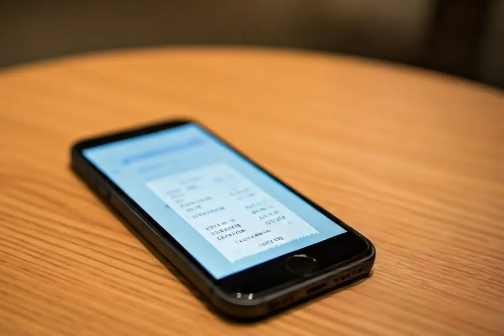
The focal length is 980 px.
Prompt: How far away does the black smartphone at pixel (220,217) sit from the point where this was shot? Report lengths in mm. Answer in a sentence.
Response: The black smartphone at pixel (220,217) lies at roughly 392 millimetres from the camera.

